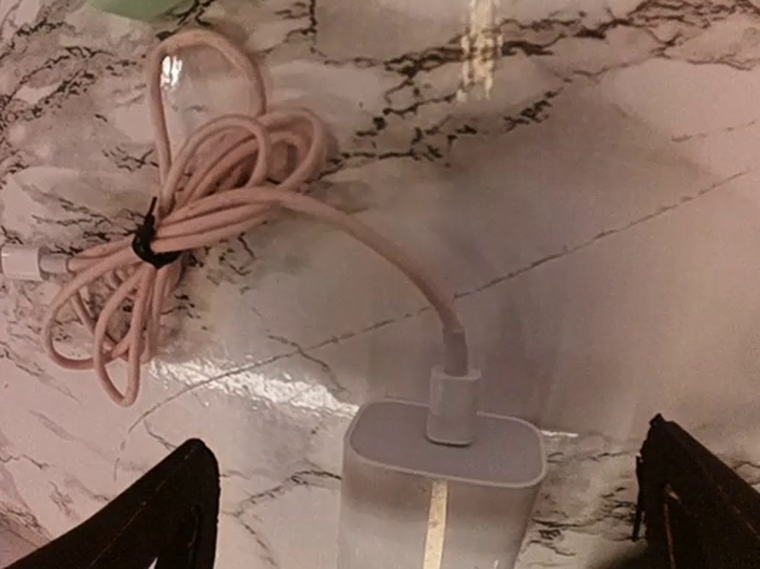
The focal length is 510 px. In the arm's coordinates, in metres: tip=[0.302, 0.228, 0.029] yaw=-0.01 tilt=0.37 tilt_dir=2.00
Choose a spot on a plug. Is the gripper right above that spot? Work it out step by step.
Plug: pixel (443, 453)
Going straight down, the gripper lands at: (423, 472)
Error right in the image ≈ 0.004 m
Error up in the image ≈ 0.005 m
Image right, in the arm's axes = (cos(yaw), sin(yaw)) = (cos(-0.01), sin(-0.01)) = (1.000, -0.010)
Image up, in the arm's axes = (-sin(yaw), cos(yaw)) = (0.010, 1.000)
Move = error right * image right + error up * image up = 0.004 * (1.000, -0.010) + 0.005 * (0.010, 1.000) = (0.004, 0.005) m
Goal = tip + move = (0.302, 0.228) + (0.004, 0.005) = (0.306, 0.233) m
Length of the move = sqrt(0.004^2 + 0.005^2) = 0.006 m
Lined up (within 0.02 m)? 0.006 < 0.02, so yes
